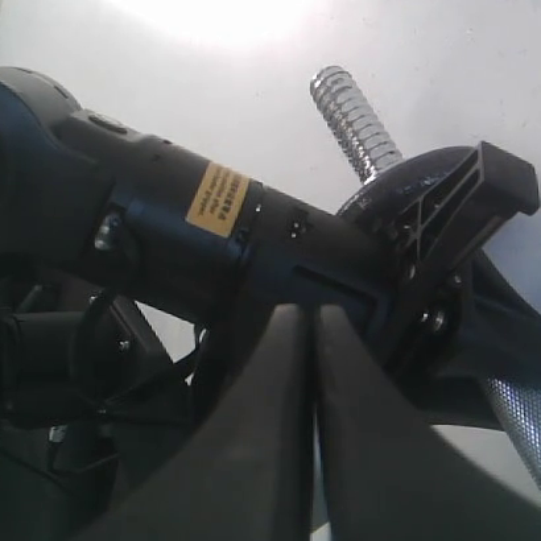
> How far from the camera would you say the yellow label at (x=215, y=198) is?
21 cm
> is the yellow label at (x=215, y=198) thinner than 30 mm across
yes
